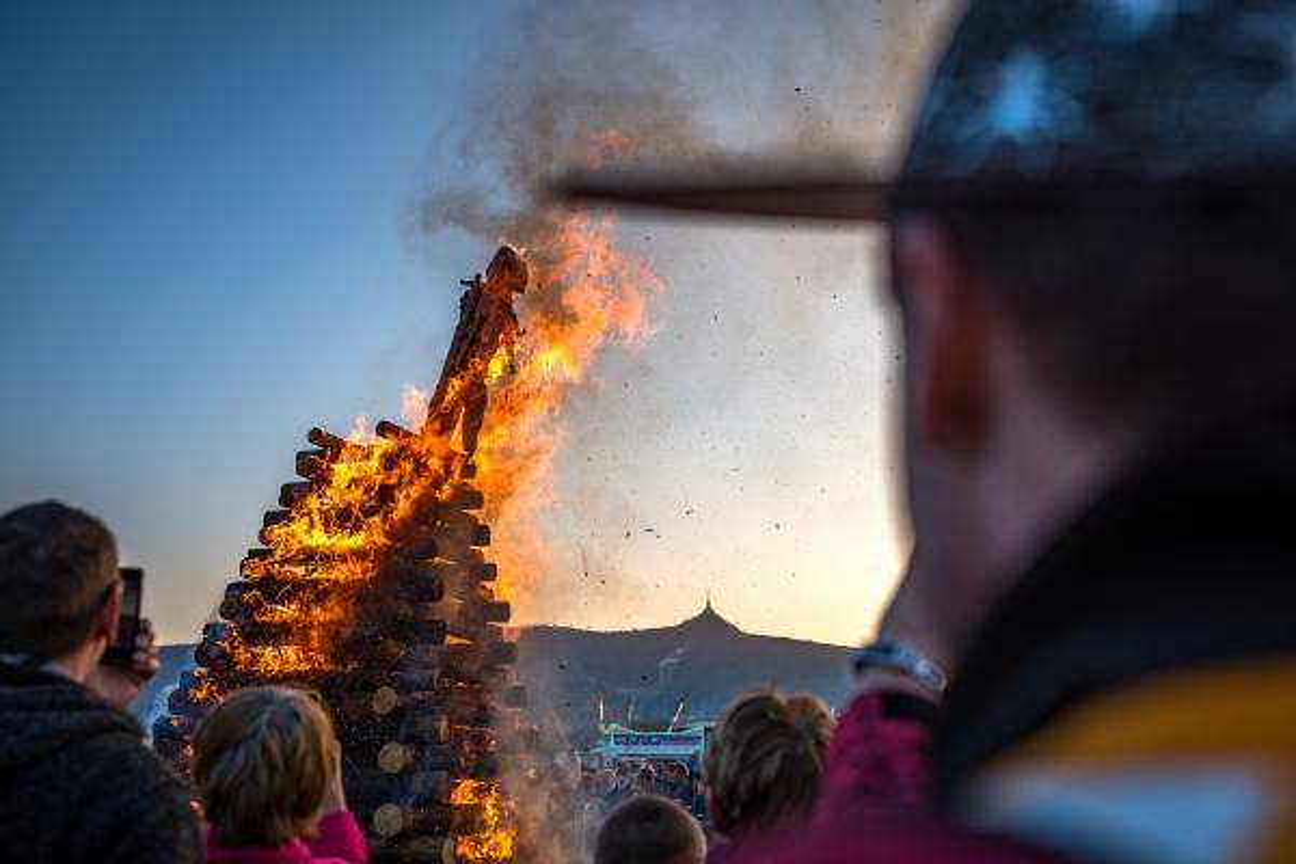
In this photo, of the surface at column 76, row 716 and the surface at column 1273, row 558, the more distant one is the surface at column 76, row 716.
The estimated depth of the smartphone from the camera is 275 cm.
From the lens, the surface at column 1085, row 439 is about 133 cm away.
